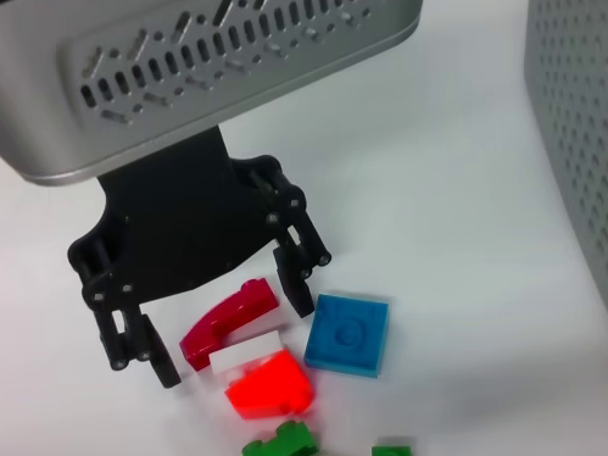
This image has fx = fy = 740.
Query: From the camera's point of view, is the dark red block near (229, 320) more than 700 mm away?
Options: No | Yes
Result: No
Query: What's the depth of the spot at (260, 349) in this frame?
Options: 316 mm | 453 mm
Result: 316 mm
Query: Tell me if the spot at (82, 357) is farther away than the spot at (528, 422).
Options: No | Yes
Result: Yes
Query: Now find how far the spot at (528, 422) is from the dark red block near (229, 320).
Options: 224 mm | 133 mm | 644 mm | 380 mm
Result: 133 mm
Query: Less than 100 mm from the camera: is that where the spot at (282, 401) is?
Options: Yes | No
Result: No
Query: What is the distance between the camera and the spot at (95, 398)?
Options: 335 mm | 203 mm | 552 mm
Result: 335 mm
Query: What's the straight distance from the spot at (522, 379) over to the spot at (221, 313)?
Options: 131 mm | 93 mm | 65 mm
Result: 131 mm
